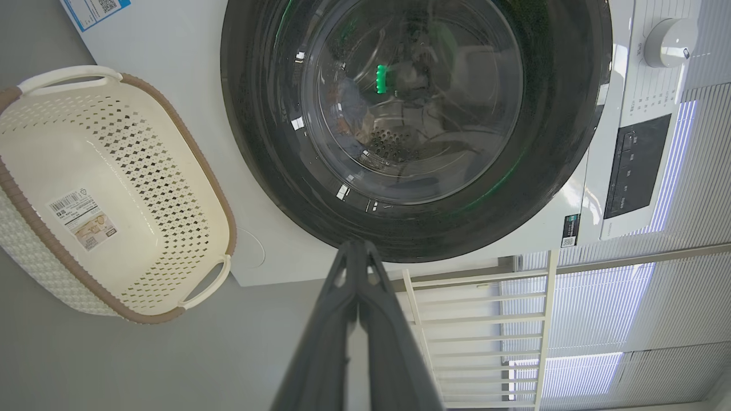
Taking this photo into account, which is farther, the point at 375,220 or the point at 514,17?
the point at 375,220

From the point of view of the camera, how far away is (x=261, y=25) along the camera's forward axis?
31.2cm

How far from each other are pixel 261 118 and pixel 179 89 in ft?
0.477

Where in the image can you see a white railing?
(473, 320)

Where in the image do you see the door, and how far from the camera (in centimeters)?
(274, 142), 38.2 centimeters

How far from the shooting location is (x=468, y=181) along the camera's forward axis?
39.7 cm

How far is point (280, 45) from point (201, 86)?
0.145 meters

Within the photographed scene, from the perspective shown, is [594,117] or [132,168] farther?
[132,168]

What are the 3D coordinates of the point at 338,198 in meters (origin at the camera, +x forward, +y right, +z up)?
(0.425, -0.040, 0.000)

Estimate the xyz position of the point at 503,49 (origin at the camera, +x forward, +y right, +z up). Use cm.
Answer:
(33.1, 16.8, 18.1)

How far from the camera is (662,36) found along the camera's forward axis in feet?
0.926

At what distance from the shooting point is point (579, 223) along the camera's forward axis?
0.422 meters

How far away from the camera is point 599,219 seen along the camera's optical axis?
1.373ft

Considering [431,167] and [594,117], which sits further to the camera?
[431,167]

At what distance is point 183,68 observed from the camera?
0.379 meters

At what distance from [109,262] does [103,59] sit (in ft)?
0.978

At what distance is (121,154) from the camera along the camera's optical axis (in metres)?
0.412

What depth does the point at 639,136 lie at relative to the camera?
13.83 inches

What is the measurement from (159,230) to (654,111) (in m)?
0.741
